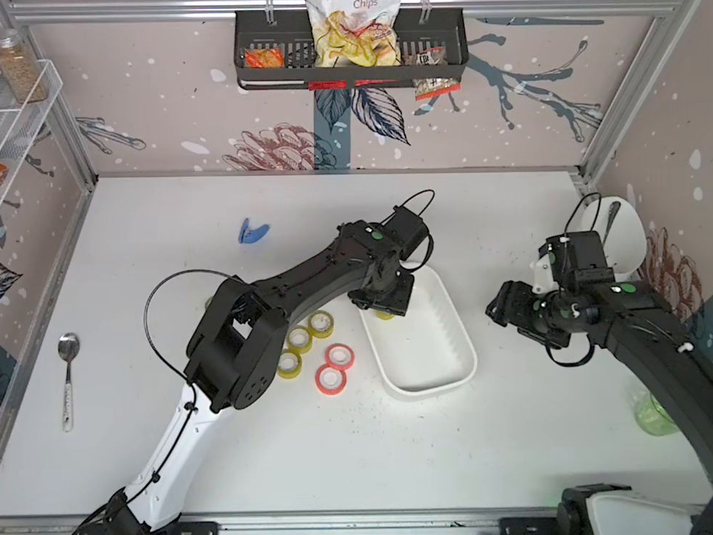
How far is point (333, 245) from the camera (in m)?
0.693
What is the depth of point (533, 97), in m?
1.152
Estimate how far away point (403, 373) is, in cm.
89.6
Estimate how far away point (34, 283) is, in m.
1.085
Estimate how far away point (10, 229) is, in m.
0.977
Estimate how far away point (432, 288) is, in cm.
97.5
